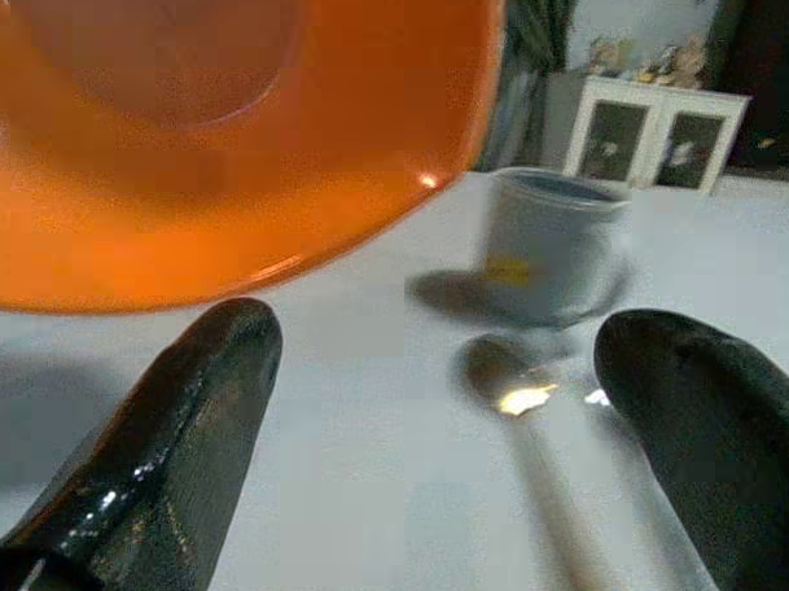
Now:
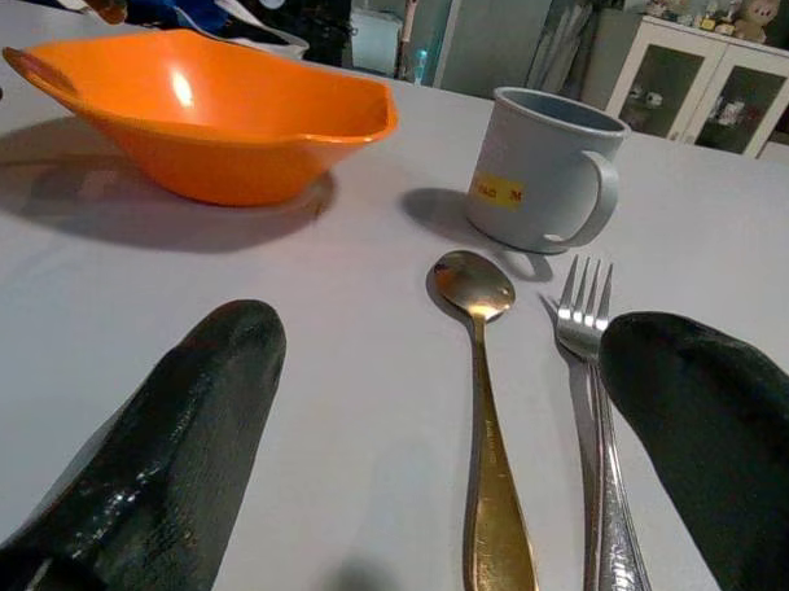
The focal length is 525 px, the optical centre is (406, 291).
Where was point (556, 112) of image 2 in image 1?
[557, 190]
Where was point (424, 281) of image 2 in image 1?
[452, 374]
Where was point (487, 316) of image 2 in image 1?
[532, 406]
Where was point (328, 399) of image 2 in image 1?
[400, 528]
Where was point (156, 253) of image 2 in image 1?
hidden
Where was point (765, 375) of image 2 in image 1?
on the gripper
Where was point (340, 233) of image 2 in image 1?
[363, 334]
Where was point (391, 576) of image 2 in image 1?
out of view
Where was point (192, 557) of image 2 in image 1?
on the gripper
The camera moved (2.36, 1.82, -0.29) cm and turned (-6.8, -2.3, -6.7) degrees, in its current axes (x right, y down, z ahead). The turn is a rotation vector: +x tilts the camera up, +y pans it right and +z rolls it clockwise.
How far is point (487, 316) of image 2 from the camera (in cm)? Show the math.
Match in image 1: (532, 406)
Lens distortion: small
With the camera's turn undone = (532, 406) rotated by (6.8, 2.3, 6.7) degrees = (541, 358)
Shift in x = 541 - 487 = 54 px
Pixels from centre = 541 - 406 = 135 px
Depth = (focal length × move right - pixels from centre × move ahead) / shift = (525 × 2.36 - 135 × (-0.29)) / 54 = (1239 - (-39.15)) / 54 = 1278.15 / 54 = 23.7 cm
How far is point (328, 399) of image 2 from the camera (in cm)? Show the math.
Match in image 1: (400, 528)
Lens distortion: small
With the camera's turn undone = (400, 528) rotated by (6.8, 2.3, 6.7) degrees = (398, 456)
Shift in x = 398 - 328 = 70 px
Pixels from centre = 398 - 406 = -8 px
Depth = (focal length × move right - pixels from centre × move ahead) / shift = (525 × 2.36 - (-8) × (-0.29)) / 70 = (1239 - 2.32) / 70 = 1236.68 / 70 = 17.7 cm
